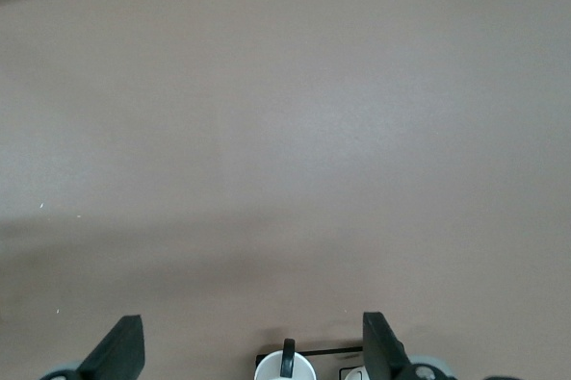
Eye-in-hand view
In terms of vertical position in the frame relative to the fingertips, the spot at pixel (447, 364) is further down.
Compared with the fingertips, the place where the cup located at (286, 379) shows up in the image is lower.
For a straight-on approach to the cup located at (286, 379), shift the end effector 2.4 centimetres to the right and 24.1 centimetres down.
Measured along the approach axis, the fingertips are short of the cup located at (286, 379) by 30.9 centimetres.
